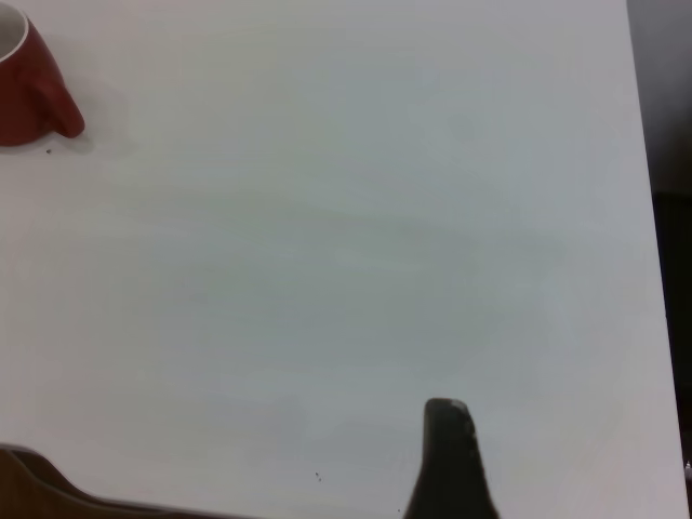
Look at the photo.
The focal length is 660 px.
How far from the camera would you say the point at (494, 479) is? approx. 45 cm
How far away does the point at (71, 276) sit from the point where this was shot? approx. 51 cm
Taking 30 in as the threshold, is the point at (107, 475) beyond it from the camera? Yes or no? no
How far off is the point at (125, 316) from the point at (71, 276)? approx. 6 cm
